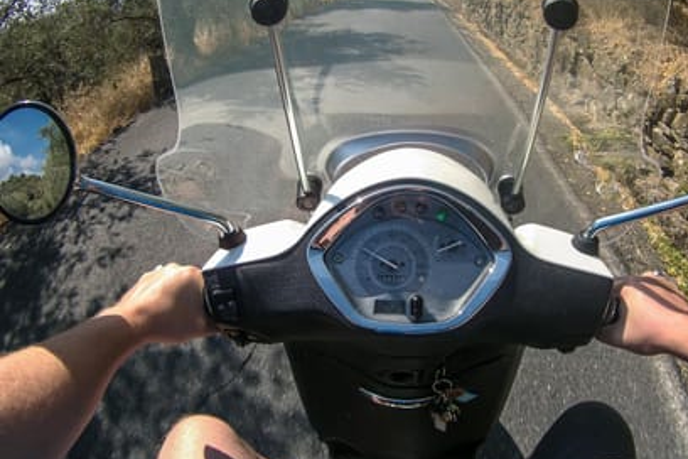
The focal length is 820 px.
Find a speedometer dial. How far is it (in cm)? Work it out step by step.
Location: (407, 259)
Edges: (316, 247), (494, 264)
Span in the image = sqrt((494 - 316)**2 + (264 - 247)**2) = 179 px
Physical span ~ 17.7 cm
Distance = focal length * physical span / span in the image = 820 * 17.7 / 179 = 81.1 cm
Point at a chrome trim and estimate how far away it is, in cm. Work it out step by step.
Location: (405, 328)
Edges: (307, 253), (505, 275)
Span in the image = sqrt((505 - 307)**2 + (275 - 253)**2) = 199 px
Physical span ~ 19.2 cm
Distance = focal length * physical span / span in the image = 820 * 19.2 / 199 = 79.1 cm
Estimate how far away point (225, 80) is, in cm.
95.1
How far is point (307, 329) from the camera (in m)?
0.832
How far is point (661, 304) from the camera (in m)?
0.824
